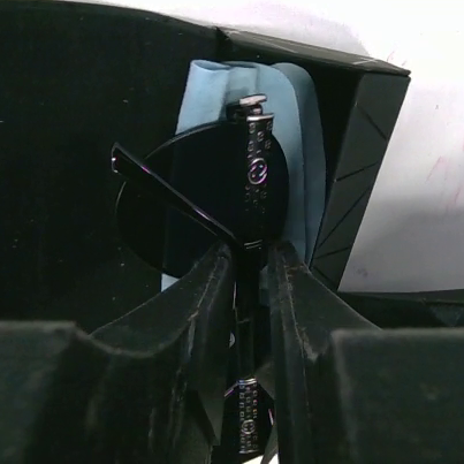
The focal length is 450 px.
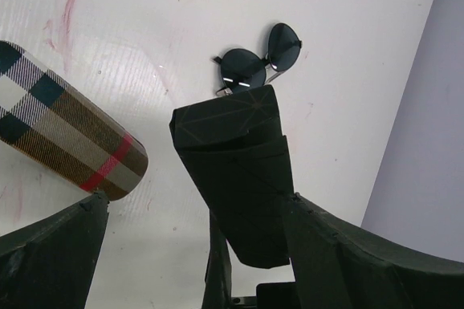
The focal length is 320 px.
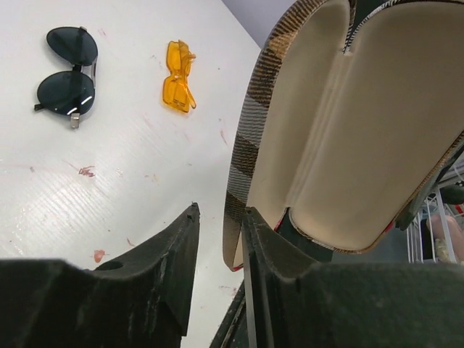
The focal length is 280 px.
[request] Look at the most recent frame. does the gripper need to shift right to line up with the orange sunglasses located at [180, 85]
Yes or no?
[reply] no
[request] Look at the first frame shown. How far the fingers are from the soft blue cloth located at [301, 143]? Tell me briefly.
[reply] My estimate: 4.1 cm.
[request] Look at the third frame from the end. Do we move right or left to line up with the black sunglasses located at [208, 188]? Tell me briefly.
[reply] Looks like left.
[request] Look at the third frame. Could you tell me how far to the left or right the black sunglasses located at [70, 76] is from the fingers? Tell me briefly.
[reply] 18.3 cm left or so.
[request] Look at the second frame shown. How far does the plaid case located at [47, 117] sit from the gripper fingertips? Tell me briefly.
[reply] The gap is 14.0 cm.
